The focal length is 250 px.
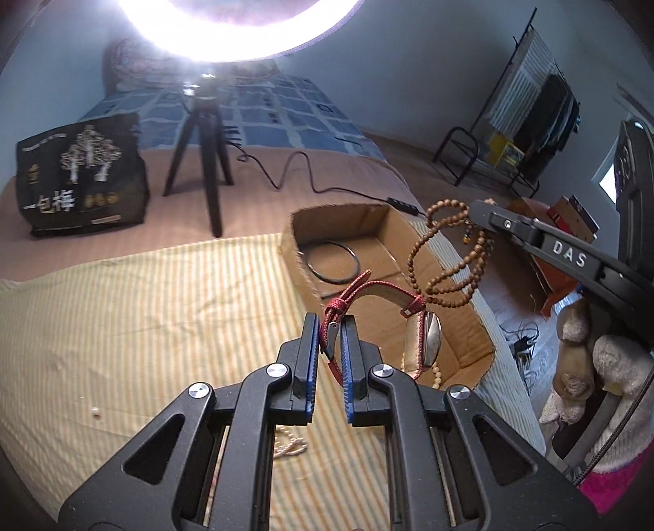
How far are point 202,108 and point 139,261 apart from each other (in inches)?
7.57

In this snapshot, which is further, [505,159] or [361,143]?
[505,159]

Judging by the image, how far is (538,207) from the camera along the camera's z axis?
4.085 ft

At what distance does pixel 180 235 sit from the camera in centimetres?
29.0

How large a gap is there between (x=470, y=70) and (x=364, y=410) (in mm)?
2317

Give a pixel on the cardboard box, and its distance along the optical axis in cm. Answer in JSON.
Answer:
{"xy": [482, 351], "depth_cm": 25.1}

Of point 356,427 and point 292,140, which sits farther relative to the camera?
point 292,140

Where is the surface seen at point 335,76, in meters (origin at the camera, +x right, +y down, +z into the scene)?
(0.049, -1.161, 1.309)

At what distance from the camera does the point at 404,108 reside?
1.61 meters

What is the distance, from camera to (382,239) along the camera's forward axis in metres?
0.38

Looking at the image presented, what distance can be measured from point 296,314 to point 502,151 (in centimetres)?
216.8

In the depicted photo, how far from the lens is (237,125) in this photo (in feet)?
1.83

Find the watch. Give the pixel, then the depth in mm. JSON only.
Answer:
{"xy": [427, 343], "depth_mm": 121}

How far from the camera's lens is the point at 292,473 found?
0.16 metres

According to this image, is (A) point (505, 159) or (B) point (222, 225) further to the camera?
(A) point (505, 159)

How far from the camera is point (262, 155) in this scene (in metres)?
0.46

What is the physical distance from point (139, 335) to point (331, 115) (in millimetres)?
887

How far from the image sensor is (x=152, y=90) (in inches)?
24.40

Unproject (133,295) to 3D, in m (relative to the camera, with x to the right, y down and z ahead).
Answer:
(-0.213, 0.041, 0.213)
